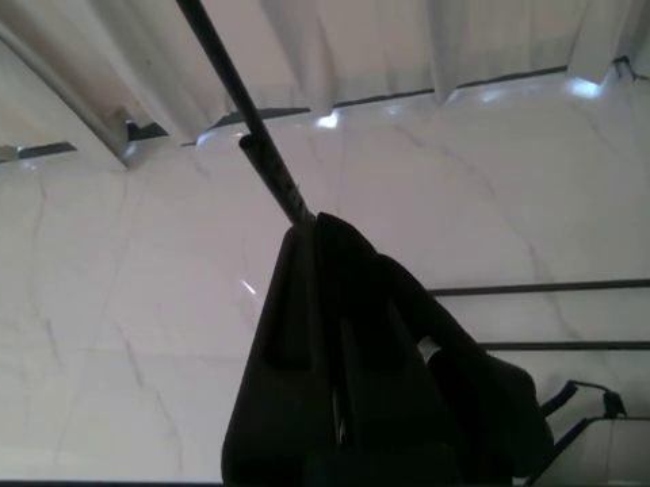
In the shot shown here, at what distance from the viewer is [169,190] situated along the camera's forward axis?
5.339 ft

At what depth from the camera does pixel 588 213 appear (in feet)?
3.89

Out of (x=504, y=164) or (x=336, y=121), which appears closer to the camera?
(x=504, y=164)

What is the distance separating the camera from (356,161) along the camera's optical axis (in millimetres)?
1457

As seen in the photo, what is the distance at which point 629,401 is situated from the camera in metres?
0.97

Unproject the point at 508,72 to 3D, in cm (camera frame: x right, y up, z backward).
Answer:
(55.9, 52.6, -140.7)

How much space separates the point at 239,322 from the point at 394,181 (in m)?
0.64

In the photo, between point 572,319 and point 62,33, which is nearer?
point 572,319

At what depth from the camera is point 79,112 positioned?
5.035 ft

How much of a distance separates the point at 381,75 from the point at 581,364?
100.7 centimetres

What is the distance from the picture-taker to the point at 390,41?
1.35 metres

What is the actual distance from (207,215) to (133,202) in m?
0.36

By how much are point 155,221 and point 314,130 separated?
0.67 meters

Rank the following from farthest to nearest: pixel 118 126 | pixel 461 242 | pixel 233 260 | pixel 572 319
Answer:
1. pixel 118 126
2. pixel 233 260
3. pixel 461 242
4. pixel 572 319

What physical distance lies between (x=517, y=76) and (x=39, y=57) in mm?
1531

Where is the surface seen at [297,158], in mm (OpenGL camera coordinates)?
(-98, 293, -1529)

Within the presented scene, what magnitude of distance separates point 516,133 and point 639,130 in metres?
0.29

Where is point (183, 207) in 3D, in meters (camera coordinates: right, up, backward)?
(-0.518, 0.131, -1.568)

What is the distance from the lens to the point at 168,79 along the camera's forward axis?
148.2 centimetres

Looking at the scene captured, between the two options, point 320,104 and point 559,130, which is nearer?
point 559,130

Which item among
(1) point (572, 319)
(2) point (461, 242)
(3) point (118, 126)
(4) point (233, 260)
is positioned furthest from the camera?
(3) point (118, 126)

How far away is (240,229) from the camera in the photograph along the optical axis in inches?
57.37

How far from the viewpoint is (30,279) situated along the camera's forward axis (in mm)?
1608
